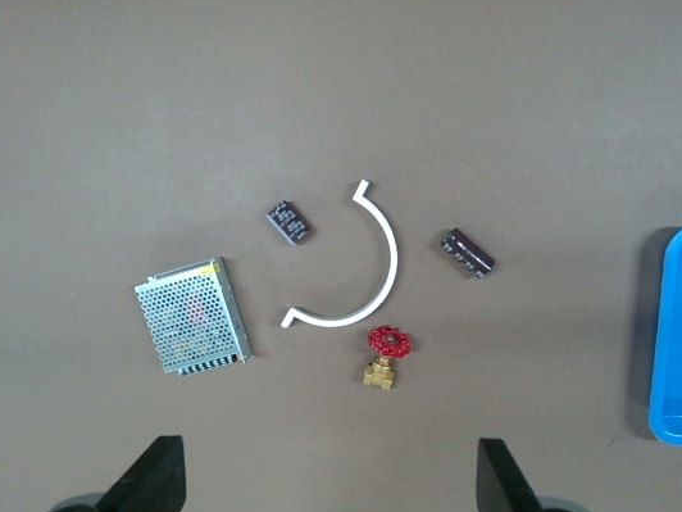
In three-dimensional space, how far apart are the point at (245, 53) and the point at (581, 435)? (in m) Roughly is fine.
Estimated: 0.62 metres.
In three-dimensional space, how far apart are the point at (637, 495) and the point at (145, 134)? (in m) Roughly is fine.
Estimated: 0.77 metres.
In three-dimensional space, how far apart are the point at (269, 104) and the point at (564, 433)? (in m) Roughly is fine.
Estimated: 0.54 metres.
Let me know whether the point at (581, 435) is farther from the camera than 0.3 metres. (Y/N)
Y
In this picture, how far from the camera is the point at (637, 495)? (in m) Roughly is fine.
Roughly 0.61 metres.
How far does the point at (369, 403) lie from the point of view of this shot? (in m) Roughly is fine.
0.62 metres.
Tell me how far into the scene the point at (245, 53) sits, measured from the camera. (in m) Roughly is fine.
0.59 metres.
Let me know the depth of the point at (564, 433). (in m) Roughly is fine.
0.61 metres, roughly.
